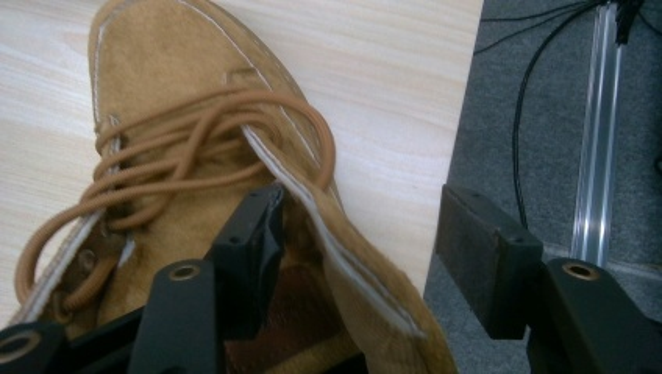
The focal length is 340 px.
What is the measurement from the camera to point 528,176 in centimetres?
107.7

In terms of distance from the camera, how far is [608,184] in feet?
3.524

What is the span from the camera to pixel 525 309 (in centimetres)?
7.4

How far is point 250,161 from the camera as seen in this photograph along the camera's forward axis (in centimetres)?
16.5

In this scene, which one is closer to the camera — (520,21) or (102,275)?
(102,275)

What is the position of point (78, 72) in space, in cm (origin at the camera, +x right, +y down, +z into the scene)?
(-17.1, -7.8, 22.9)

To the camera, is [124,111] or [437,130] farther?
[437,130]

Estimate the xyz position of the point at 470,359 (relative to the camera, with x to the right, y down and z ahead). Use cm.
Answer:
(38.2, 46.9, 91.7)

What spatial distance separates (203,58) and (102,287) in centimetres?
11.5

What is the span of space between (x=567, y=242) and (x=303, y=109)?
1.173 meters

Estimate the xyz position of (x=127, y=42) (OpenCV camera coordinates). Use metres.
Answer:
(-0.102, -0.073, 0.170)

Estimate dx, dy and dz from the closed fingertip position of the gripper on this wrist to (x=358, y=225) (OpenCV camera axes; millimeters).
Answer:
(9, 18, 106)

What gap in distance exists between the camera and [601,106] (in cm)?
111.6

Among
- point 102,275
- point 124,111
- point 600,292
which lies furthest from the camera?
point 124,111

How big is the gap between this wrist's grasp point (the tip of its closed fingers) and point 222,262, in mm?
52

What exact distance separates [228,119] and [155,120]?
3.6 centimetres

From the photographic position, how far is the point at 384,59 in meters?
0.231

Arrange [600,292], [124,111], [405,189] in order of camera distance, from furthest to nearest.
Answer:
1. [405,189]
2. [124,111]
3. [600,292]

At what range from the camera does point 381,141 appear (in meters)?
0.225

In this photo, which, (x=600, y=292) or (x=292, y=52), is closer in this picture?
(x=600, y=292)

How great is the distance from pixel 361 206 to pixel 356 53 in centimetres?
10.4

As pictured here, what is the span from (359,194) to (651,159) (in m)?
1.325

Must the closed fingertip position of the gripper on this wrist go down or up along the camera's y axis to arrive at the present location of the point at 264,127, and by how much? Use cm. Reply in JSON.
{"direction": "up", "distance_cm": 3.5}

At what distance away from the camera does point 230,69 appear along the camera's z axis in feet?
0.556

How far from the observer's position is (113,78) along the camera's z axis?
0.166 m

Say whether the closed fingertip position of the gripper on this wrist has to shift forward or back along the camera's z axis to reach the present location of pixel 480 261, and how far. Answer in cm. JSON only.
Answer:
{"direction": "back", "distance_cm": 3.1}

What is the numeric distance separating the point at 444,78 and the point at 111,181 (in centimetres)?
20.4
